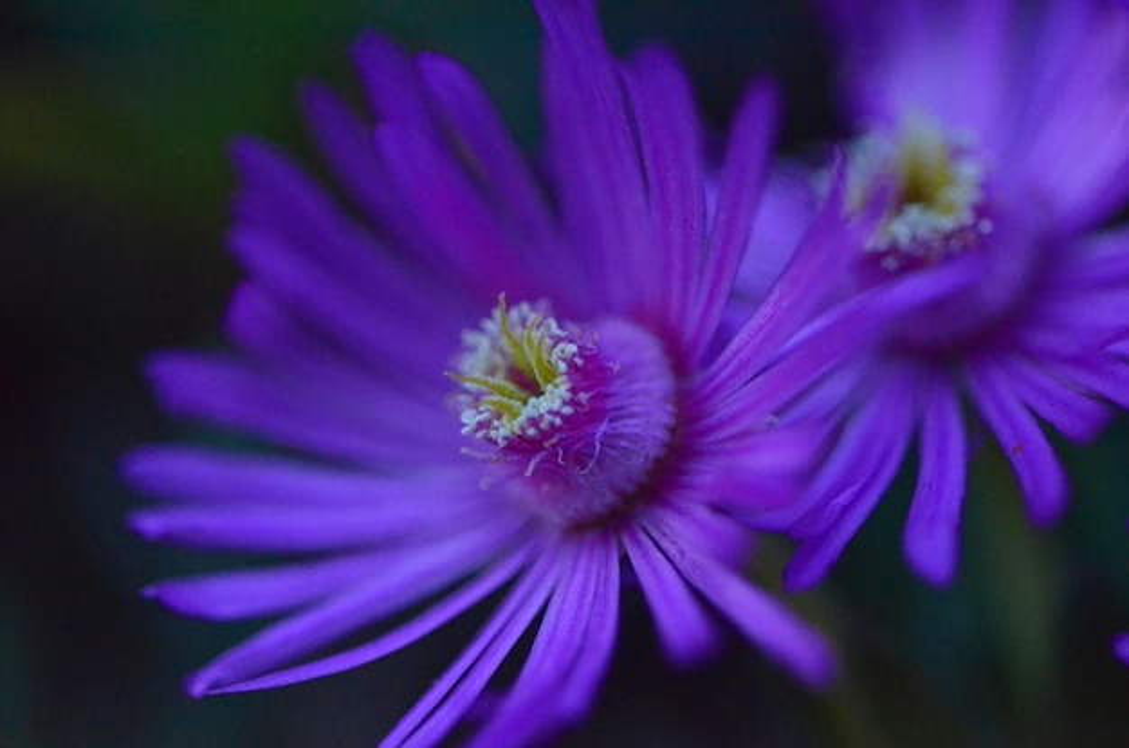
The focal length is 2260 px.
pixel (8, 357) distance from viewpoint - 6 in.
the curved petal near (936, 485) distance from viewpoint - 4 in.
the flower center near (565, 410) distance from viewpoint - 5 in.
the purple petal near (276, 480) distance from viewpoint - 5 in.
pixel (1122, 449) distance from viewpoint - 6 in.
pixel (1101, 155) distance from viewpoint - 5 in.
